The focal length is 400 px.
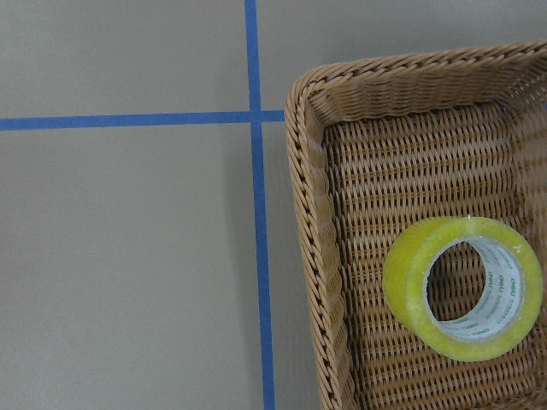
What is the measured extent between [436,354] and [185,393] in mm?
225

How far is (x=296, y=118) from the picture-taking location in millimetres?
292

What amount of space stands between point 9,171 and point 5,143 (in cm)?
2.4

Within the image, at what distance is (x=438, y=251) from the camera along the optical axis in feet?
1.00

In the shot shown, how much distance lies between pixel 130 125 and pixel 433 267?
298 mm

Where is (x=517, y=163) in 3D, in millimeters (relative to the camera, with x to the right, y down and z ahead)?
(220, -39, 358)

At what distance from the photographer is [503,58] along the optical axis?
303 millimetres

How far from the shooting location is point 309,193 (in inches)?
11.48

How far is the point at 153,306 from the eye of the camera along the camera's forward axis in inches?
13.78

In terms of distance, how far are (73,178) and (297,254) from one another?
20.7 cm

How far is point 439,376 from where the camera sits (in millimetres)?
355

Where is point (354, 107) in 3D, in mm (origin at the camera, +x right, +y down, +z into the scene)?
(67, -83, 332)

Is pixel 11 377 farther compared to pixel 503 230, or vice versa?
pixel 11 377

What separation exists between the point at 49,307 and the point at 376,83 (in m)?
0.33

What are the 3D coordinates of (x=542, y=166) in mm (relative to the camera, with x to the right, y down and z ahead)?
(231, -35, 339)

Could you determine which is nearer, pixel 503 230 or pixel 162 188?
pixel 503 230

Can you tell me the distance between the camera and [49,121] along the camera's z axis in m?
0.34

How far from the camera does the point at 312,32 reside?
0.36 m

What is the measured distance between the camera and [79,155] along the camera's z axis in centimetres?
34.5

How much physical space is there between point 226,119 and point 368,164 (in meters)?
0.13
